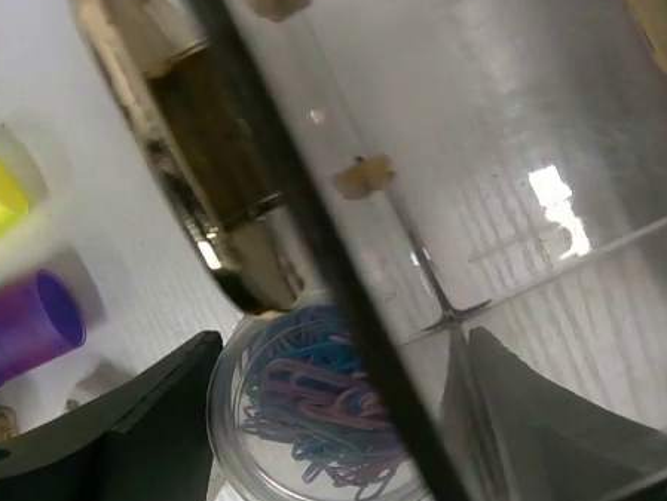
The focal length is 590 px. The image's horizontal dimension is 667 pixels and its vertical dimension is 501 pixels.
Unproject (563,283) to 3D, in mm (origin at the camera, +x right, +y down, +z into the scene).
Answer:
(69, 10, 172)

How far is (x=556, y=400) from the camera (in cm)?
9.1

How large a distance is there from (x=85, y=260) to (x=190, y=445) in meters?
0.090

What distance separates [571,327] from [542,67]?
77mm

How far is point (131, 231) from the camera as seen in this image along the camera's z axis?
182 millimetres

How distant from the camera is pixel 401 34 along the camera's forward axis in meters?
0.165

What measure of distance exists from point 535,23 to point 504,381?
4.19 inches

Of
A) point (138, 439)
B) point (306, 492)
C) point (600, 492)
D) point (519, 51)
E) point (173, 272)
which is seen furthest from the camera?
point (173, 272)

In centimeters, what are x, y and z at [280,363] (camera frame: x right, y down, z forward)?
(-1.2, 2.5, 13.1)

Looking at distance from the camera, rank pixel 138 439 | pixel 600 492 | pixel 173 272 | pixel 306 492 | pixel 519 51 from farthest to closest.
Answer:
pixel 173 272 > pixel 519 51 > pixel 306 492 > pixel 138 439 > pixel 600 492

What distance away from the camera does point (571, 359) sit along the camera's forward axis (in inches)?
6.89

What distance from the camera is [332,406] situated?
0.425 ft

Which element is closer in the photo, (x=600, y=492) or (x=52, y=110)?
(x=600, y=492)

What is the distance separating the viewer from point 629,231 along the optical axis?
0.167 metres

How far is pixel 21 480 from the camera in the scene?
0.062m

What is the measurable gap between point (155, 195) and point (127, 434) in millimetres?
104

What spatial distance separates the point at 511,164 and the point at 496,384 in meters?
0.081

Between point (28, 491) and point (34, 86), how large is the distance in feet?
0.483

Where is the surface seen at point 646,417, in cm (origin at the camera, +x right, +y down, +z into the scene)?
(9.8, 5.2, 17.6)

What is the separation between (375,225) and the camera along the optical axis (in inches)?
6.86

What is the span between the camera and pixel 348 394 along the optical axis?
0.424ft

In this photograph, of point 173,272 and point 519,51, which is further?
point 173,272
